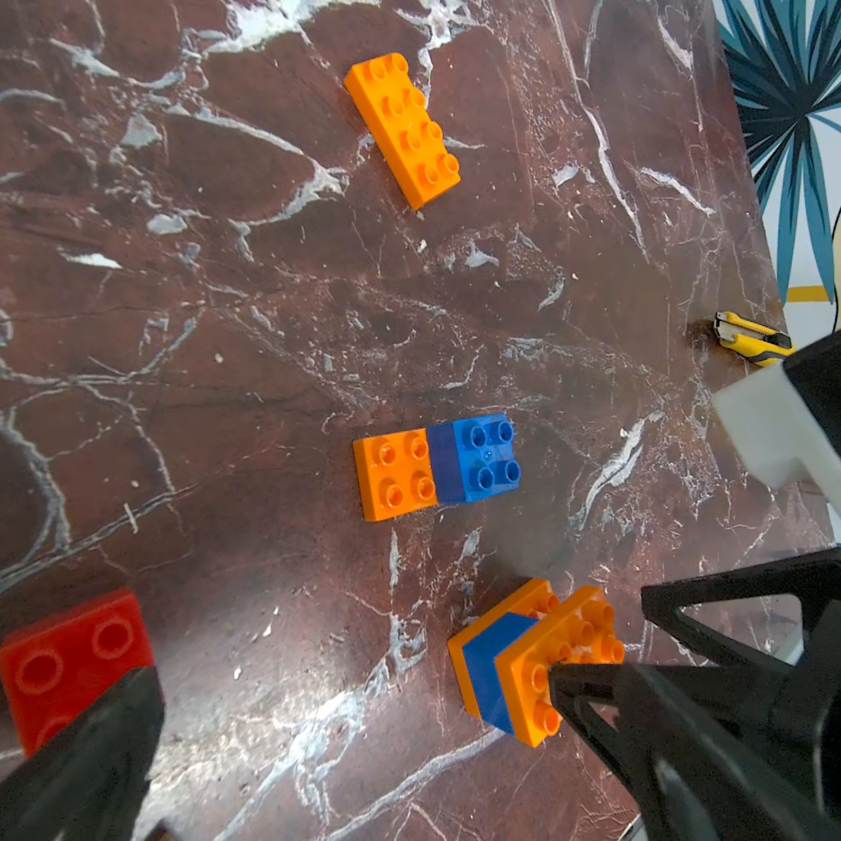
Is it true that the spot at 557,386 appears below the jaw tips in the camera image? No.
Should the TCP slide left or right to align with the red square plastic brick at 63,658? Left.
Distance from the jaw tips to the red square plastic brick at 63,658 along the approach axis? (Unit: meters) 0.019 meters.
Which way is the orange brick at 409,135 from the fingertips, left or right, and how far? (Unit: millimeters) Right 11 millimeters.
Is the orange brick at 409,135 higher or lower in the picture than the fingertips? Higher.
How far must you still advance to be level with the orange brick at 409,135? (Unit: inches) 7.6 inches.
